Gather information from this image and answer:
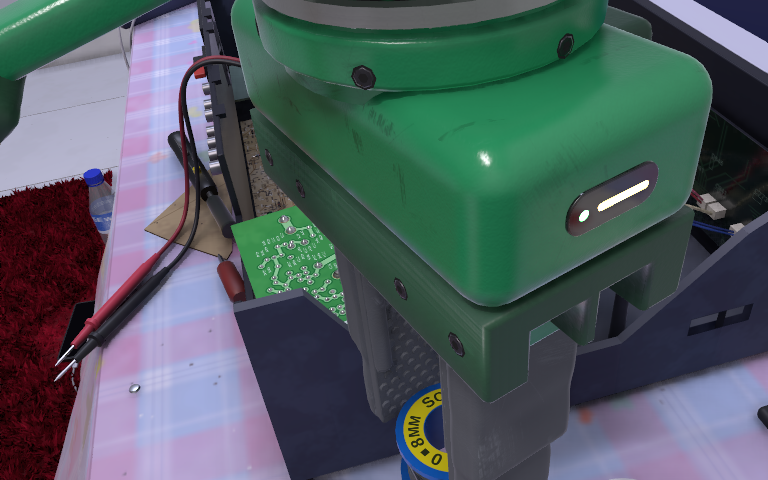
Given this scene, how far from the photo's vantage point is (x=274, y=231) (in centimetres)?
38.9

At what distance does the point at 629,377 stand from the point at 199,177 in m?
0.33

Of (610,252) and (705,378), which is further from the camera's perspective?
(705,378)

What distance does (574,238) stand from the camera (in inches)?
4.25

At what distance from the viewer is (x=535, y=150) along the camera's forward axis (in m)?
0.10

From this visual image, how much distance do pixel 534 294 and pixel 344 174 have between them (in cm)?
4.3

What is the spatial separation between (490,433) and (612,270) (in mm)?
57

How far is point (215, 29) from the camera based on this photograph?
0.63 meters

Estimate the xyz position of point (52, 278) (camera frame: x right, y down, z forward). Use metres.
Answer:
(-0.668, 0.078, 1.406)

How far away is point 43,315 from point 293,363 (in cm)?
118.3

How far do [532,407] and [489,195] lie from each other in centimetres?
8.5

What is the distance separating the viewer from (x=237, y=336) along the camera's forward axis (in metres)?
0.46

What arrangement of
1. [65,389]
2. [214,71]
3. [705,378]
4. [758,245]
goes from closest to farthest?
[758,245] → [705,378] → [214,71] → [65,389]

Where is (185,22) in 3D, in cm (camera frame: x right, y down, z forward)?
(-25.9, -28.4, 91.0)

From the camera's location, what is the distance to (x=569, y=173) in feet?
0.33

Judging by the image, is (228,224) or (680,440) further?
(228,224)

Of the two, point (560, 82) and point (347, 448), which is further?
point (347, 448)

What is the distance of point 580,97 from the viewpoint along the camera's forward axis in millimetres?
102

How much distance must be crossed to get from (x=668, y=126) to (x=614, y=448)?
296 mm

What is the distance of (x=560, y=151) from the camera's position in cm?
9.7

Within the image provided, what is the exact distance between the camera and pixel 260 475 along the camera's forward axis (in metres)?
0.37

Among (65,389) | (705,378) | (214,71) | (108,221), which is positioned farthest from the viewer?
(108,221)

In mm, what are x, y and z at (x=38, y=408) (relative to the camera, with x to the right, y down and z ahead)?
(-568, 277, 1146)
